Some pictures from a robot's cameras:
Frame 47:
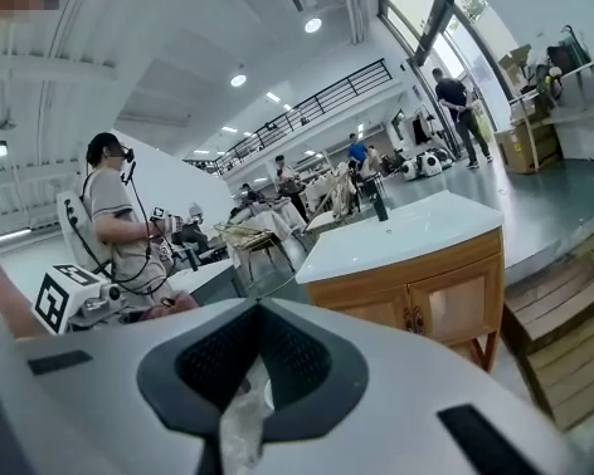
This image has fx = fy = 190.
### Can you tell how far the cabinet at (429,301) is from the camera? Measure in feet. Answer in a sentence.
Relative to the camera, the cabinet at (429,301) sits at a depth of 1.7 feet.

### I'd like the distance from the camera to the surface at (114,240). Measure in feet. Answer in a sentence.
The camera sees the surface at (114,240) at a depth of 2.2 feet.

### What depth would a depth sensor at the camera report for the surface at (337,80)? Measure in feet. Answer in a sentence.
The surface at (337,80) has a depth from the camera of 16.7 feet.

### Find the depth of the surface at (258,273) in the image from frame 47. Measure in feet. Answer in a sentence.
The distance between the camera and the surface at (258,273) in the image from frame 47 comes out to 7.9 feet.

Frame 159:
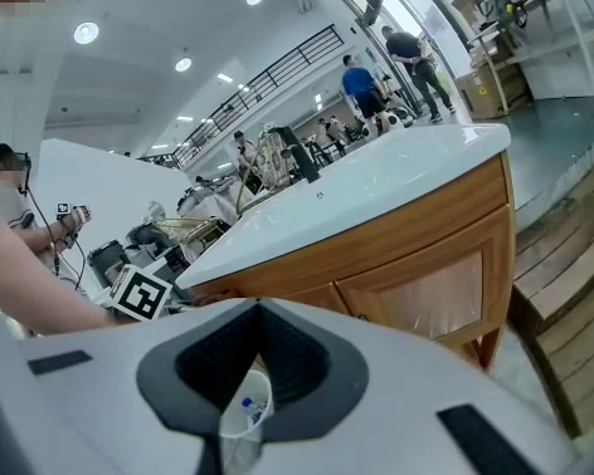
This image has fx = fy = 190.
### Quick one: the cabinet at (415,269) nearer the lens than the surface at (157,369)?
no

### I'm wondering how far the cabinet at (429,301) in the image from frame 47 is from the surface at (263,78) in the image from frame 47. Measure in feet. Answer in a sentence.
The surface at (263,78) in the image from frame 47 and the cabinet at (429,301) in the image from frame 47 sit about 22.7 feet from each other.

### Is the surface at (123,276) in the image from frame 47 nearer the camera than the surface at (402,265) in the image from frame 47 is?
no

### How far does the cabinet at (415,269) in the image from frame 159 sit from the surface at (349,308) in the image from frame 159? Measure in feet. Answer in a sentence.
Taking depth into account, the surface at (349,308) in the image from frame 159 and the cabinet at (415,269) in the image from frame 159 are 0.4 feet apart.

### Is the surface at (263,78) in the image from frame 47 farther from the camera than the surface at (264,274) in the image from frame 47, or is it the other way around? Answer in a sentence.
Checking the surface at (263,78) in the image from frame 47 against the surface at (264,274) in the image from frame 47, the farther from the camera turns out to be the surface at (263,78) in the image from frame 47.

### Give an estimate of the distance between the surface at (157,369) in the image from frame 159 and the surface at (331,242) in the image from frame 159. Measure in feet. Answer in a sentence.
A straight line from the surface at (157,369) in the image from frame 159 to the surface at (331,242) in the image from frame 159 would be 0.8 feet long.

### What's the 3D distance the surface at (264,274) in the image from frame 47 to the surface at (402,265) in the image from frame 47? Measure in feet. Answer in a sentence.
The estimated distance from the surface at (402,265) in the image from frame 47 to the surface at (264,274) in the image from frame 47 is 6.5 feet.

